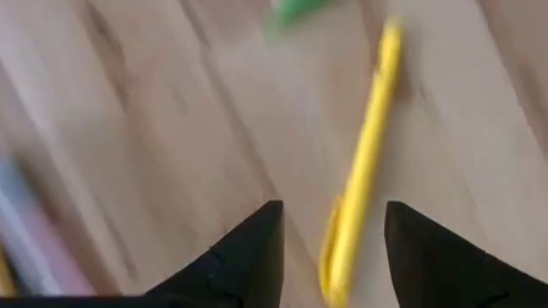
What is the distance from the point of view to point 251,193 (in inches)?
7.66

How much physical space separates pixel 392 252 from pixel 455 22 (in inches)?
5.15

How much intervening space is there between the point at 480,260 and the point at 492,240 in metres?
0.14

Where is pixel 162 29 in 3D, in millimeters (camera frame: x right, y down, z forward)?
(-53, -59, 192)

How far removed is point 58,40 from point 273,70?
10.5 centimetres

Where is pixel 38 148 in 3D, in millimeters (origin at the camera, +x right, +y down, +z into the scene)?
(-115, -3, 203)

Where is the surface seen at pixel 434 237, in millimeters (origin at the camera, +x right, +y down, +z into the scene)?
(33, 17, 79)

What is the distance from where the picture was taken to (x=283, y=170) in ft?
0.63

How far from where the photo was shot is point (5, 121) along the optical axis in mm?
204

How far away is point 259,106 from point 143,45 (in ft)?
0.20

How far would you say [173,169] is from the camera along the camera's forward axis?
7.77 inches

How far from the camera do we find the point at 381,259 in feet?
0.63

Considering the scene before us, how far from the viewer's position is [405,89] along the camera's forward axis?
183 millimetres

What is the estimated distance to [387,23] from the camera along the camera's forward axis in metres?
0.18

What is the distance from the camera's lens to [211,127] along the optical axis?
0.19 meters

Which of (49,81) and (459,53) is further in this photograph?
(49,81)

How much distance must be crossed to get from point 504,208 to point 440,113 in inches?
2.21

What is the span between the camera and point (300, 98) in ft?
0.62

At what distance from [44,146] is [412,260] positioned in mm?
188
